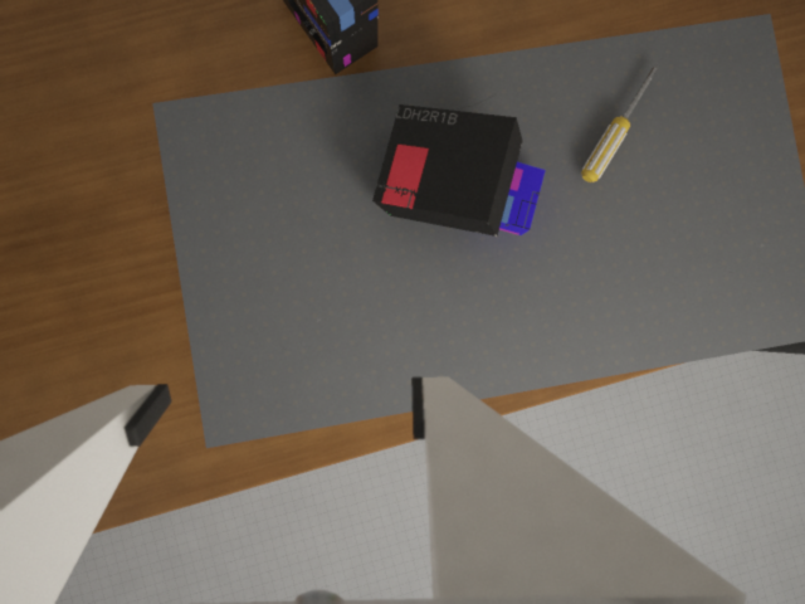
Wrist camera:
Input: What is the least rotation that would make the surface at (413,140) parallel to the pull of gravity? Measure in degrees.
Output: 68
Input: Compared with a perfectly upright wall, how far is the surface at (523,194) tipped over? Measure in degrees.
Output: 90
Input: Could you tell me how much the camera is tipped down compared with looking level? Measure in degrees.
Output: 86
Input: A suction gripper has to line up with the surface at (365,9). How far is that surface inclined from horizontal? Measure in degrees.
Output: 89
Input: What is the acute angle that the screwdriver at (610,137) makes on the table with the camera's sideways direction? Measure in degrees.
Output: 58
